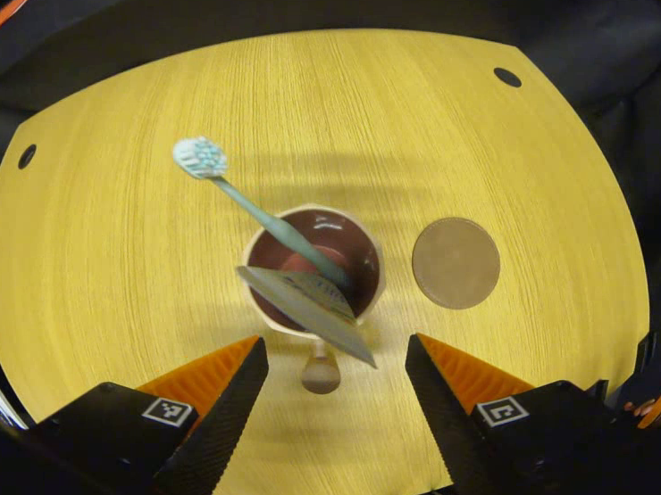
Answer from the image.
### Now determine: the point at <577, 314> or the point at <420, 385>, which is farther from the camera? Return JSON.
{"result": "point at <577, 314>"}

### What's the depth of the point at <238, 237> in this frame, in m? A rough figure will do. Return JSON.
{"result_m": 0.28}

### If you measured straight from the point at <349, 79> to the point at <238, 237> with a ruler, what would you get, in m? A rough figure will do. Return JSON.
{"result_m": 0.28}

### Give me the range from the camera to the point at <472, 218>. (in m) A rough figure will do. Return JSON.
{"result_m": 0.29}

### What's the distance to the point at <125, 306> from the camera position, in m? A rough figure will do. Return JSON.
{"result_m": 0.25}

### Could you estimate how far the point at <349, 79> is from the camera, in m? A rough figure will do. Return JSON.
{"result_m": 0.33}

